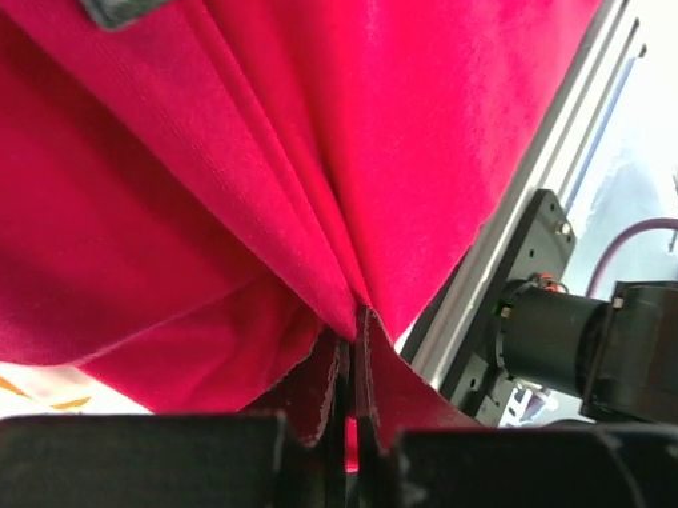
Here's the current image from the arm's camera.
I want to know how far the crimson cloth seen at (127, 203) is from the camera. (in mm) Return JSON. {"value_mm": 132}
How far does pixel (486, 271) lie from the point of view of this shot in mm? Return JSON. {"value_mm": 342}
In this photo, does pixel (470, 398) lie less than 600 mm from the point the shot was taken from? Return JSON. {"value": true}
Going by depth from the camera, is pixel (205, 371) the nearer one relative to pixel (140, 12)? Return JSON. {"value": false}
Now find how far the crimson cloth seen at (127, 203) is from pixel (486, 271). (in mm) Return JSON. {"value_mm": 260}
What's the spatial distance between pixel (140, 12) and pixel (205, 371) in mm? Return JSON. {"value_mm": 105}
